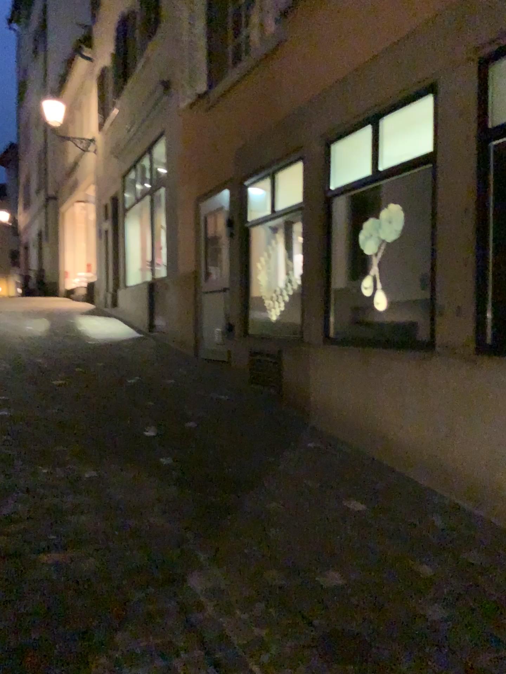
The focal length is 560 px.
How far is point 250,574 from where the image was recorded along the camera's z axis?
2.32m

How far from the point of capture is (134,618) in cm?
198

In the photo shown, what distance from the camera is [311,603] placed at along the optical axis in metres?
2.14

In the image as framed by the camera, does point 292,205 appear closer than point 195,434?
No

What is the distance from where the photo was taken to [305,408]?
4.56 meters

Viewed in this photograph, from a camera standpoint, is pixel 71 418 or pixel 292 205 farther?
pixel 292 205

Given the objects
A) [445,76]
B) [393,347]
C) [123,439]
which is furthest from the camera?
[123,439]

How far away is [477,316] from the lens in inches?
117

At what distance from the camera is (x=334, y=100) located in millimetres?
4172

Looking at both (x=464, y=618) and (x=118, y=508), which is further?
(x=118, y=508)

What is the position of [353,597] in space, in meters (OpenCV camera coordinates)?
(0.40, 1.05, 2.18)

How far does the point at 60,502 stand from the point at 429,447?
2.07 meters

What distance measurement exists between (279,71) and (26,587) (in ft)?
14.2

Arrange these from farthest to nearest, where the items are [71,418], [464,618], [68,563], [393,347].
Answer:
[71,418] → [393,347] → [68,563] → [464,618]

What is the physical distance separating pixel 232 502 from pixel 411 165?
232cm

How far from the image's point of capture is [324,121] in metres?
4.28

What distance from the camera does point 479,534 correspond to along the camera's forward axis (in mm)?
2682

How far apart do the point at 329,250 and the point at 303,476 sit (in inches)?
74.5

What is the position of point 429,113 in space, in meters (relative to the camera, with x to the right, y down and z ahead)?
(1.08, -1.31, 3.37)

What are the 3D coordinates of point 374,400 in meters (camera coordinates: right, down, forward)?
(0.82, 0.47, 3.73)

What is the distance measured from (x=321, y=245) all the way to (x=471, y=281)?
1615 mm

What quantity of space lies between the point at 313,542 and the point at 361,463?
1095 millimetres

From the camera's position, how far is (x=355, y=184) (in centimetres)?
403
